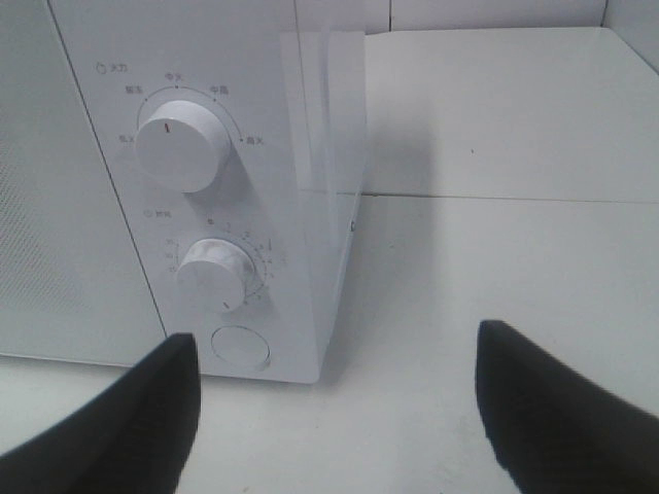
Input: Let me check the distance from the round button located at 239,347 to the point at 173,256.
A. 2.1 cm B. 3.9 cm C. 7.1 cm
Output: C
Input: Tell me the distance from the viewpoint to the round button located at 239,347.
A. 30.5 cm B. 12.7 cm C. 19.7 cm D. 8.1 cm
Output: A
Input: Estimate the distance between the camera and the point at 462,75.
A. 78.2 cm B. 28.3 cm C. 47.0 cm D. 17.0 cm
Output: A
